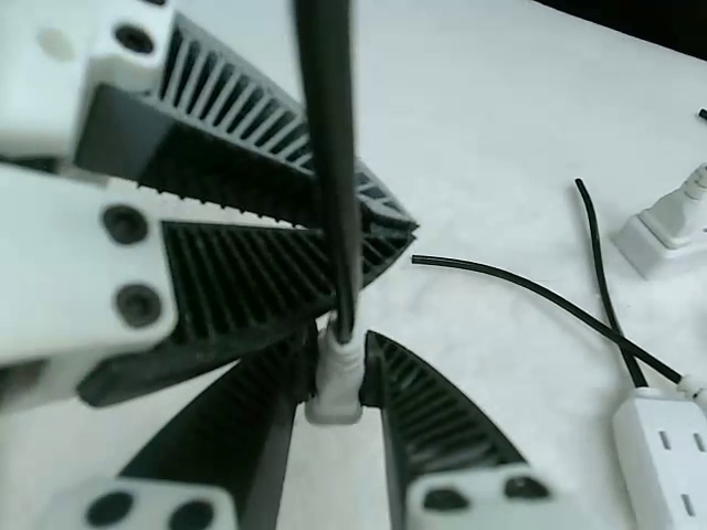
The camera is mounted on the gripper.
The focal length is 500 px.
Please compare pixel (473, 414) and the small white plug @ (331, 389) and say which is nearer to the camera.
Pixel (473, 414)
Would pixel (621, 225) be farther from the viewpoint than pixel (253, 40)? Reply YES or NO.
NO
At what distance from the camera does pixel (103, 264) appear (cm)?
6.6 centimetres
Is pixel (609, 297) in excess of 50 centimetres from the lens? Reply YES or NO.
NO
